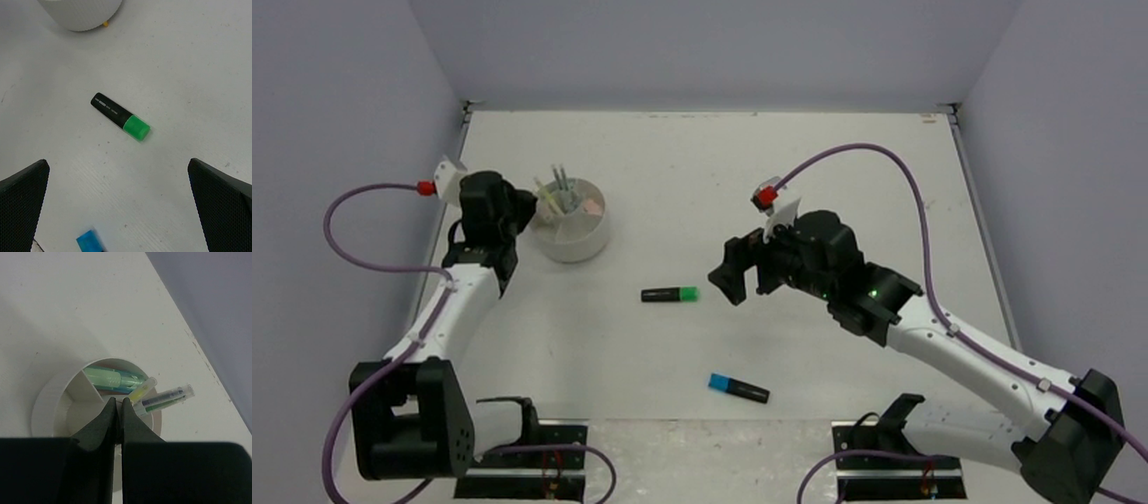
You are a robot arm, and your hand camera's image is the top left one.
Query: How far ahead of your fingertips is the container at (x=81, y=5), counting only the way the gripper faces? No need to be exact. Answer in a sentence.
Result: Along where the gripper points, the separation between its tips and the container at (x=81, y=5) is 28 cm.
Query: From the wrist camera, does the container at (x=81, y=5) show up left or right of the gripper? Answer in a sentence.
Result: Aligning the TCP with the container at (x=81, y=5) requires a shift to the left.
